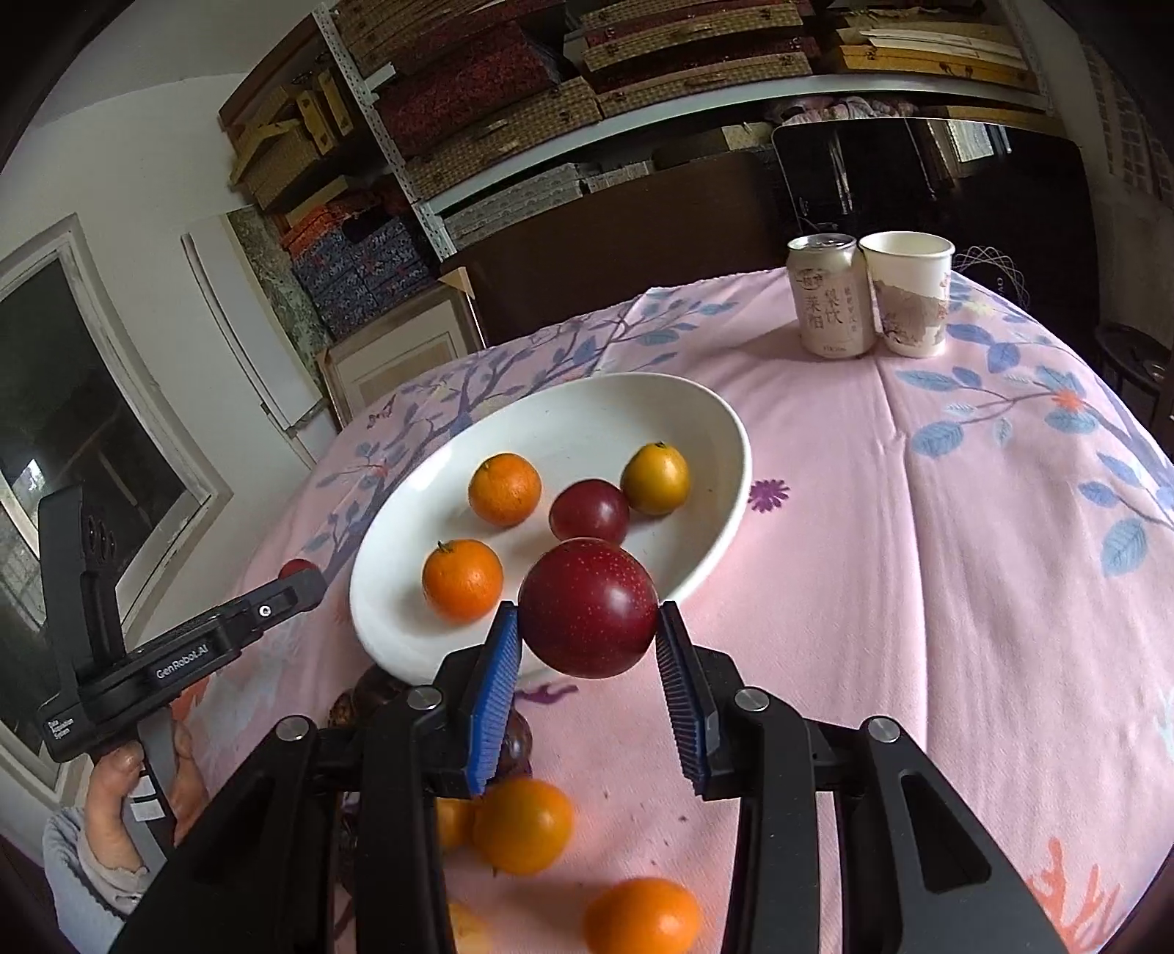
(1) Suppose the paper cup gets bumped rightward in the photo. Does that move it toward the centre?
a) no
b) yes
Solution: a)
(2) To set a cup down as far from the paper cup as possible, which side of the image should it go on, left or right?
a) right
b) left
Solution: b)
